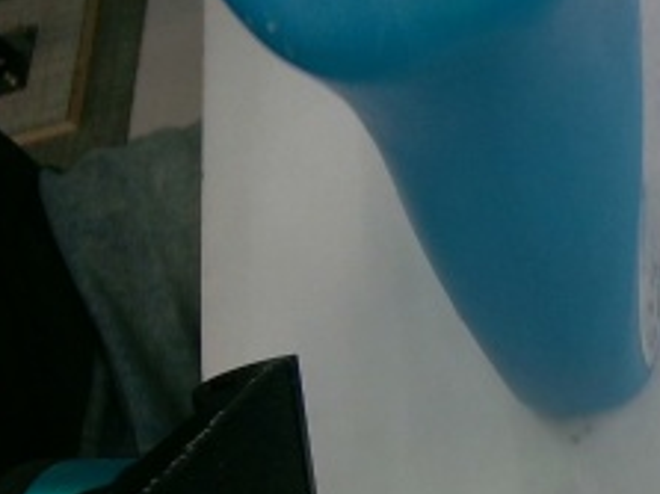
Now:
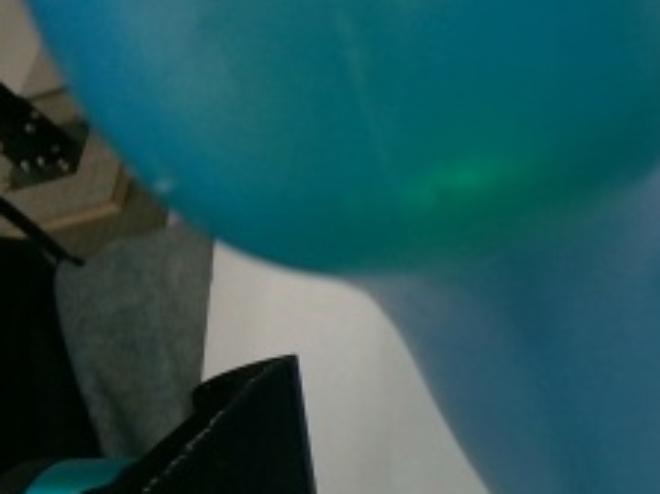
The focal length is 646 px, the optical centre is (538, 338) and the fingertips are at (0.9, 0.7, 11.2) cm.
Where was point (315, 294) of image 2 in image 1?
[304, 188]
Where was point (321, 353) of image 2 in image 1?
[311, 243]
